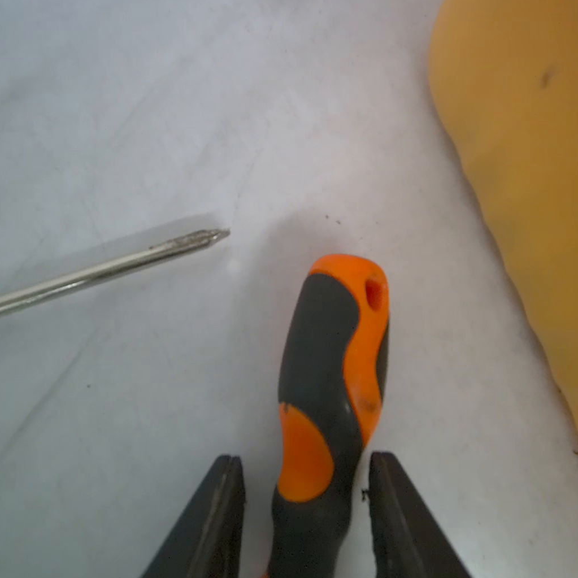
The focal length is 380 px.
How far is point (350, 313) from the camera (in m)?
0.082
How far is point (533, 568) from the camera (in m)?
0.098
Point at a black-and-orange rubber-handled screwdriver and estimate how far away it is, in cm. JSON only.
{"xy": [335, 427], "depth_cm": 7.7}
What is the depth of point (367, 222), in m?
0.111
